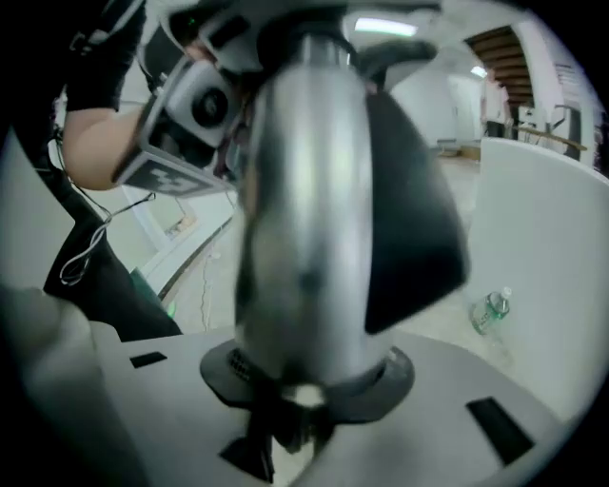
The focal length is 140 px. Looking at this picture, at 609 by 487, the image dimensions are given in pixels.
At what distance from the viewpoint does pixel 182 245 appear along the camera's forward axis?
5.938 feet

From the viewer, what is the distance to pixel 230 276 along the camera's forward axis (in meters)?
1.20

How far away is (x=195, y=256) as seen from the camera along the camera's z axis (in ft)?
6.57

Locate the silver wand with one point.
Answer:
[304,219]

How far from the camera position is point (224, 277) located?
122.6cm

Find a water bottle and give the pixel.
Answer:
(490, 309)

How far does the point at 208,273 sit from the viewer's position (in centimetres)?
139.7

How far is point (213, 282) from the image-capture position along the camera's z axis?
1.21 meters
